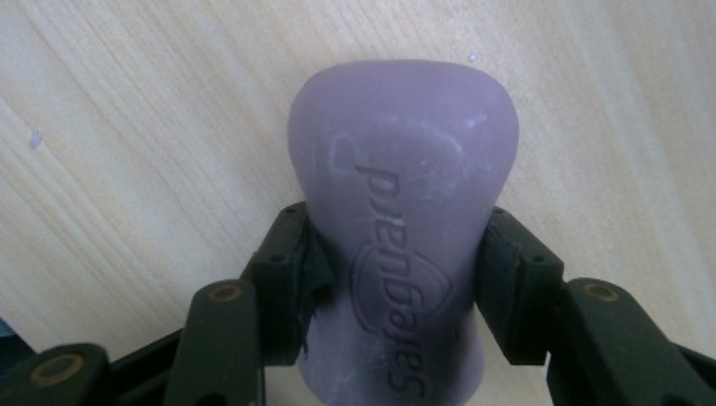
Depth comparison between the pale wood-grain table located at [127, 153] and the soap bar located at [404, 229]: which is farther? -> the pale wood-grain table
